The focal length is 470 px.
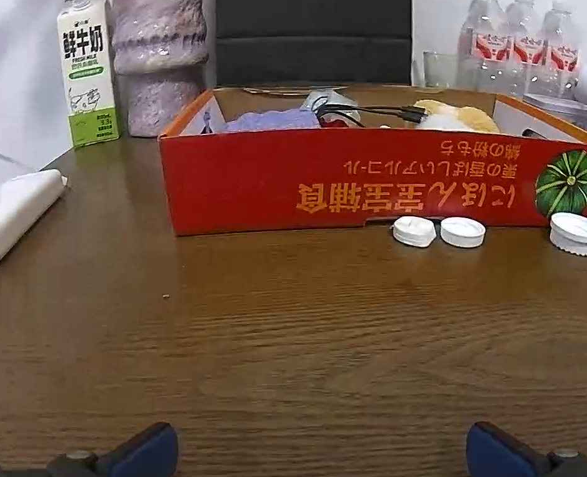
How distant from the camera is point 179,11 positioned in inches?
21.38

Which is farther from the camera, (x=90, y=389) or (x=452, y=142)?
(x=452, y=142)

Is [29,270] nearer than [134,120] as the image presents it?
Yes

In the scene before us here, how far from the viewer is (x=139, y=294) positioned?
253mm

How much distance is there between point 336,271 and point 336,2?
1.398 ft

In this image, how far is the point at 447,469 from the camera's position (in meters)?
0.140

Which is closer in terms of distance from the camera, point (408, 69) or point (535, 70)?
point (408, 69)

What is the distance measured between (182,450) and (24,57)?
0.757 metres

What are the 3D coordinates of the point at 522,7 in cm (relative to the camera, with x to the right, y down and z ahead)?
(34.2, -37.5, 60.3)

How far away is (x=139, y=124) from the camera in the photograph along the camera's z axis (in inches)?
24.02

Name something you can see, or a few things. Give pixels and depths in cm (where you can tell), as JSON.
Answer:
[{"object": "purple vase", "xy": [159, 50], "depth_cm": 54.9}, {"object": "milk carton", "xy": [88, 69], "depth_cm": 57.9}, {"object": "purple cloth", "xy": [274, 120]}, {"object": "red cardboard box", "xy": [384, 187], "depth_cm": 30.0}, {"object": "white power bank", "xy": [2, 219], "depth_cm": 30.9}]

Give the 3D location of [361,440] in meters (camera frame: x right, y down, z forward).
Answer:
(0.024, 0.072, 0.155)

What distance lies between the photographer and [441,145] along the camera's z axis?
28.4cm

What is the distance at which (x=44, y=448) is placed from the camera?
0.153 m

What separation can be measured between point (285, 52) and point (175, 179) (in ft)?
1.139

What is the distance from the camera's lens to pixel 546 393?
0.549 ft

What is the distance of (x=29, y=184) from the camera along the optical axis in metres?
0.376

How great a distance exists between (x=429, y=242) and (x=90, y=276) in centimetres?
21.6
